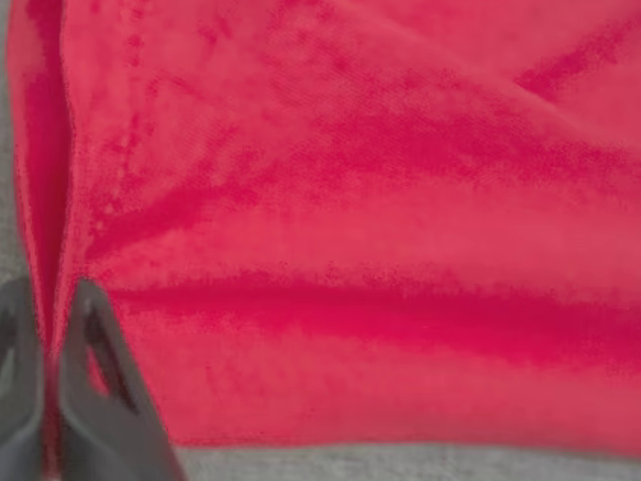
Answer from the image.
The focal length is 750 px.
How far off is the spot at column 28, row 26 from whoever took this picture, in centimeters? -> 12.1
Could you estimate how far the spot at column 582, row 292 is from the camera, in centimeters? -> 16.4
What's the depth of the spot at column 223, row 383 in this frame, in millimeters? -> 127
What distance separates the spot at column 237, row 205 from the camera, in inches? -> 5.2
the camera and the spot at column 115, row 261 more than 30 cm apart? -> no
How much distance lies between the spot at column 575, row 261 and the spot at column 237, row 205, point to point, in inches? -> 2.7
